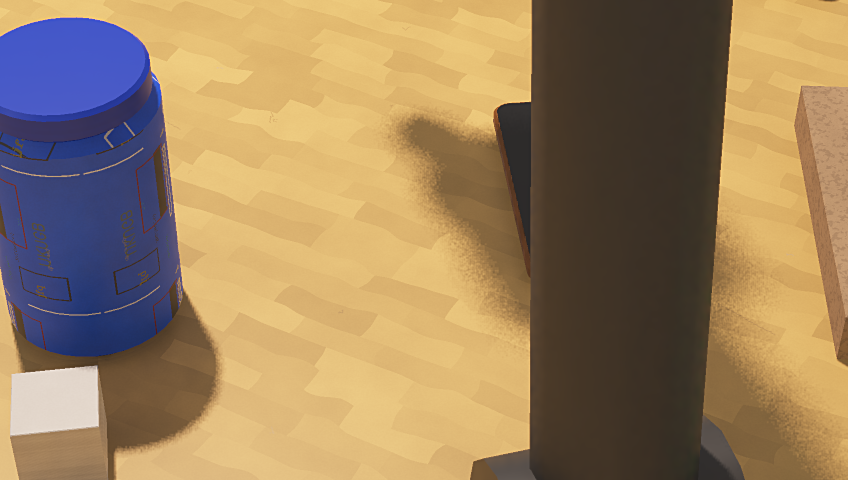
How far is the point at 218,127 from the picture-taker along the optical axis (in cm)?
100.4

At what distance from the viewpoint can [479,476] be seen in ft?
2.077

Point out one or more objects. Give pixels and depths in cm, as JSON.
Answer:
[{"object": "block", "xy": [59, 425], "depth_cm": 77.8}]

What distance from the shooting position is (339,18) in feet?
3.571

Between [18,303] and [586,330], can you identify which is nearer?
[586,330]

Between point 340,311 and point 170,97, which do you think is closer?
point 340,311

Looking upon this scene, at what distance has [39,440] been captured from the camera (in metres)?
0.777

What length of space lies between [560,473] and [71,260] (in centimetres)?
31.5

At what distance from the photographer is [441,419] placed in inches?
32.87

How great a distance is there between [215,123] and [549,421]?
47.2cm

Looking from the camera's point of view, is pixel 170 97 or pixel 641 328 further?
pixel 170 97

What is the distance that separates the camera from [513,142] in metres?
0.982

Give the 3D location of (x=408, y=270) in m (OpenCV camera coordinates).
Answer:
(-0.008, 0.016, 0.914)

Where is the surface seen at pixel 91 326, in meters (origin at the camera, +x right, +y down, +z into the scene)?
(-0.158, 0.041, 0.843)

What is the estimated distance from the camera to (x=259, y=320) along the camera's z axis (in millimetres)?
885

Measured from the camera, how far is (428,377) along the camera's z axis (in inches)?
33.69

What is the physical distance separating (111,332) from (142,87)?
0.425ft

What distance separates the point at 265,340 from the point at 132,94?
0.508ft
